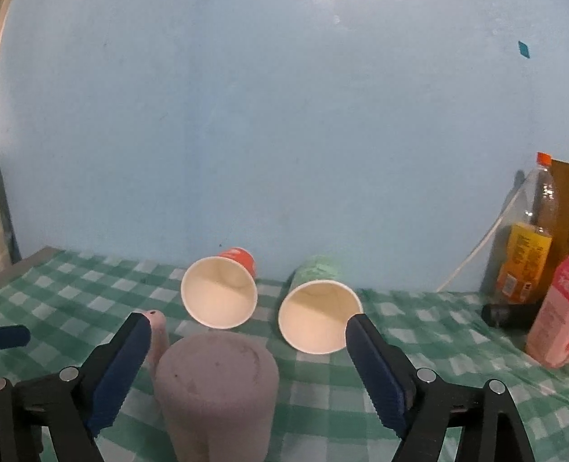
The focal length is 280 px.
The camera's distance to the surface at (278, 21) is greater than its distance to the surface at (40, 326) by 83 mm.
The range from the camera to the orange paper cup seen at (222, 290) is 362 mm.
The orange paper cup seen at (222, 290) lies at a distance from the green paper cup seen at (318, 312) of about 131 mm.
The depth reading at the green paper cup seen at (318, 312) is 333 mm.
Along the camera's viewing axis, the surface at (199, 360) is 131 mm out.
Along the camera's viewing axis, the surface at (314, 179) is 379 mm out.
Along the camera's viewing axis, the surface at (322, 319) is 320 mm out.
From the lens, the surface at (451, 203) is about 377 mm away.
